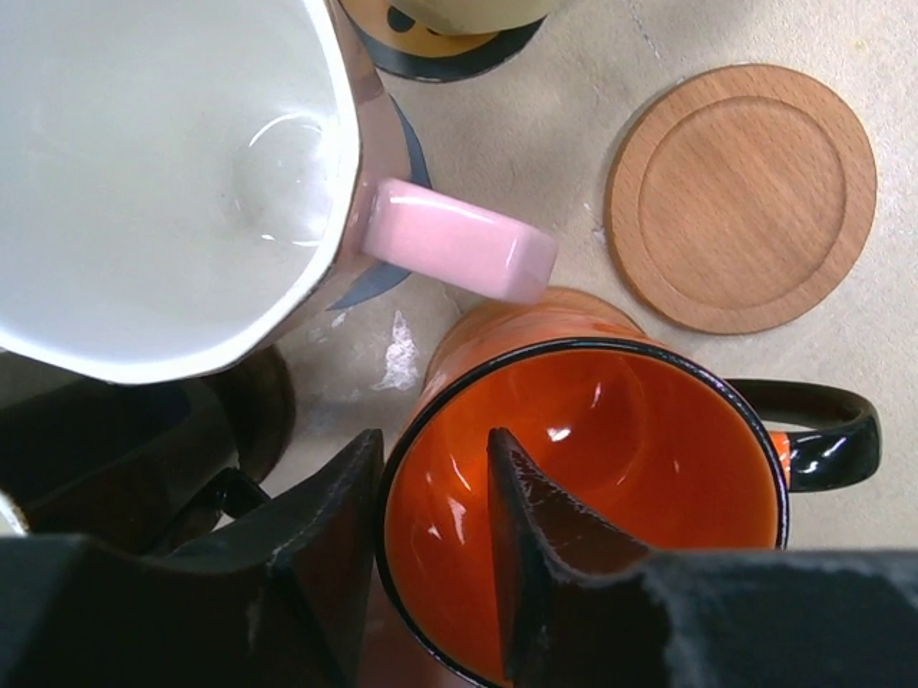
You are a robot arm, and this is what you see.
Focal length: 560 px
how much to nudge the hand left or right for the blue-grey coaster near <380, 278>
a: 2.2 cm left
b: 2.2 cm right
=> a: 2.2 cm left
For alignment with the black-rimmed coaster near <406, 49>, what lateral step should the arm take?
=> 1.1 cm left
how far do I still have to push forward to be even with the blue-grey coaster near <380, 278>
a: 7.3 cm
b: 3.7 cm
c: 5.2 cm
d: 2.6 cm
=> a: 7.3 cm
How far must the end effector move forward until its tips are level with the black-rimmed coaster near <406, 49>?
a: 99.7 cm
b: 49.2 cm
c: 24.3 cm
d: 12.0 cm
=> d: 12.0 cm
